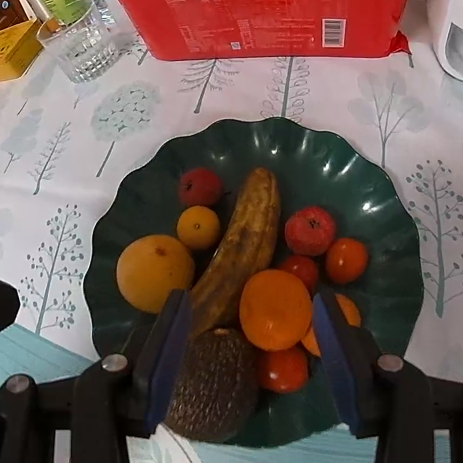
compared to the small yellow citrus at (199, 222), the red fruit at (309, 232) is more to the right in this shot.
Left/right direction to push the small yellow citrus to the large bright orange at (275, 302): right.
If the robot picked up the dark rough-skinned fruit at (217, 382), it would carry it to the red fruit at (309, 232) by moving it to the right in the frame.
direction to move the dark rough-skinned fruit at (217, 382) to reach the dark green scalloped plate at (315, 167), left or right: right
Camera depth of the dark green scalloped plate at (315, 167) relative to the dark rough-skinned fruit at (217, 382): farther.
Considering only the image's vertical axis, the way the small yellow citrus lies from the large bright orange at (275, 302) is up.
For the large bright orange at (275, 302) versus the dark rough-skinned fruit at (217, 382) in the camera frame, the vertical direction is up.
